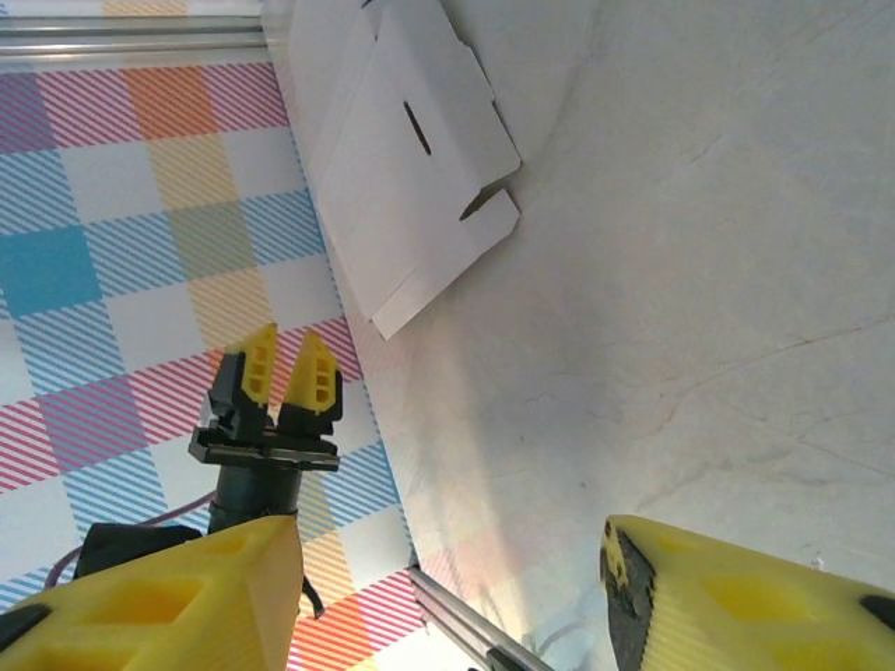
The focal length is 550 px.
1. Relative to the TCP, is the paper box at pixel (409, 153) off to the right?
No
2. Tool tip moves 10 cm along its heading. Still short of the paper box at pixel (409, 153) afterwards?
Yes
